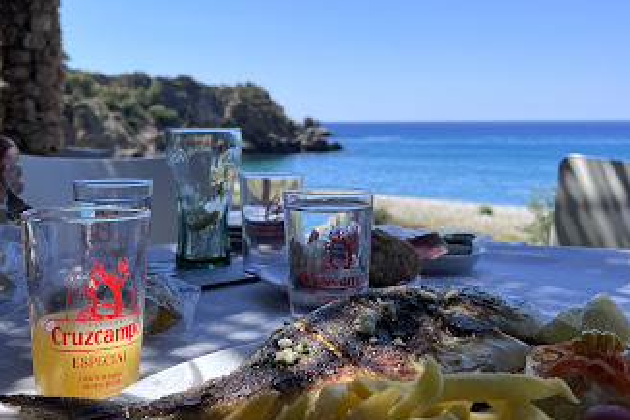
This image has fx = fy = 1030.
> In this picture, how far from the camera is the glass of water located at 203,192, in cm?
That's 89.1 centimeters.
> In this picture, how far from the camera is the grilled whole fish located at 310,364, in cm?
That's 52.7 centimeters.
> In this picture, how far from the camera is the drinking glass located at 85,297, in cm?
That's 57.8 centimeters.
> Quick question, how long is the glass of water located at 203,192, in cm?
12.0 centimeters, roughly.
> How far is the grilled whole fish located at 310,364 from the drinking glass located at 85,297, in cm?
Best guess: 13.6 centimeters.
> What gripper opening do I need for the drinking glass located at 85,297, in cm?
Approximately 6.5 centimeters.
